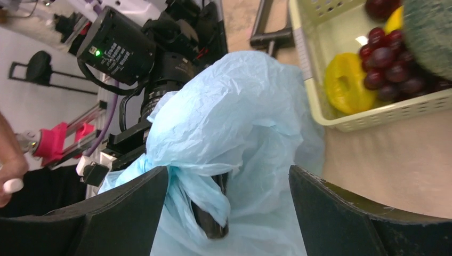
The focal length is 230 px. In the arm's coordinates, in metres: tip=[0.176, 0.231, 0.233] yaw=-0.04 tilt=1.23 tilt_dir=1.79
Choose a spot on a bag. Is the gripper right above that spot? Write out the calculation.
Bag: at (229, 128)
Spot straight below the gripper: (274, 181)
Offset right in the image: about 0.000 m
Offset up in the image: about 0.030 m
Image right, in the arm's axes = (cos(yaw), sin(yaw)) = (cos(-0.04), sin(-0.04)) = (0.999, -0.040)
Image up, in the arm's axes = (-sin(yaw), cos(yaw)) = (0.040, 0.999)
Move = offset right * image right + offset up * image up = 0.000 * (0.999, -0.040) + 0.030 * (0.040, 0.999) = (0.001, 0.030) m
Goal = tip + move = (0.176, 0.231) + (0.001, 0.030) = (0.177, 0.261) m
Length of the move = sqrt(0.001^2 + 0.030^2) = 0.030 m
Lined up (within 0.02 m)? 0.030 >= 0.02, so no
